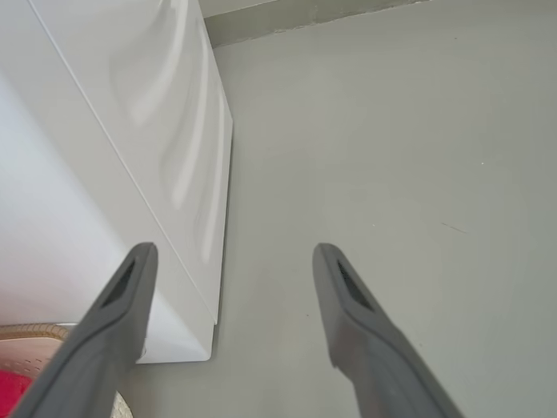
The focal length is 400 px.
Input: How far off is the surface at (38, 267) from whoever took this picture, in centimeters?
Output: 25.9
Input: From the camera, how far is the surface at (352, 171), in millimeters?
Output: 576
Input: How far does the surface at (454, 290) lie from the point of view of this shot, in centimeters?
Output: 44.1
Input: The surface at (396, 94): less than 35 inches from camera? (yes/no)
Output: Yes.
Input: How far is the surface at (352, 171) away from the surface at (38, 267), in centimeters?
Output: 42.8
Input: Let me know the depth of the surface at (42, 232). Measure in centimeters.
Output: 23.0
